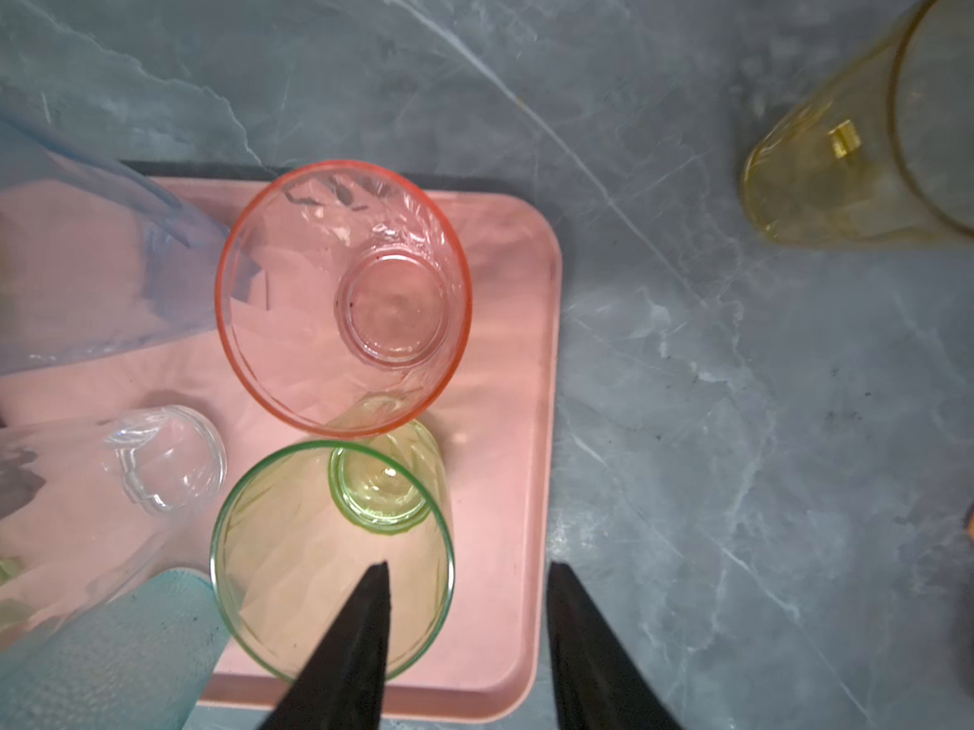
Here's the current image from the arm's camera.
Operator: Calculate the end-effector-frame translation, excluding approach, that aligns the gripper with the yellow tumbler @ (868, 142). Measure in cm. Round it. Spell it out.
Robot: right: thirteen centimetres, up: eight centimetres
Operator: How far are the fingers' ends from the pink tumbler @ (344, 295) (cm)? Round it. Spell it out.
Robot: sixteen centimetres
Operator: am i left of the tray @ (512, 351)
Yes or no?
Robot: yes
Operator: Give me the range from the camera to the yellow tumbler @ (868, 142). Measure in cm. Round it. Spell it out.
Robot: thirteen centimetres
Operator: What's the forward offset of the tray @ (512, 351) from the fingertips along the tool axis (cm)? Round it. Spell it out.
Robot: fourteen centimetres
